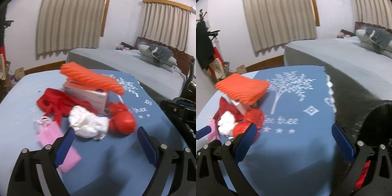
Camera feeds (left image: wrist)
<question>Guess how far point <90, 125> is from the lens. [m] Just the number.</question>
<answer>0.147</answer>
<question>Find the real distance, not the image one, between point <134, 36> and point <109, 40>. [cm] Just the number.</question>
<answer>88.1</answer>
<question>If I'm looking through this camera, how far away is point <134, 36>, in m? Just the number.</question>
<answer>2.357</answer>
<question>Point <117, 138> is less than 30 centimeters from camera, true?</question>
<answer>Yes.</answer>
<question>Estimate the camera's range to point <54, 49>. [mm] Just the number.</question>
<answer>1605</answer>
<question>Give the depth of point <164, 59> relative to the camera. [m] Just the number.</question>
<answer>1.094</answer>
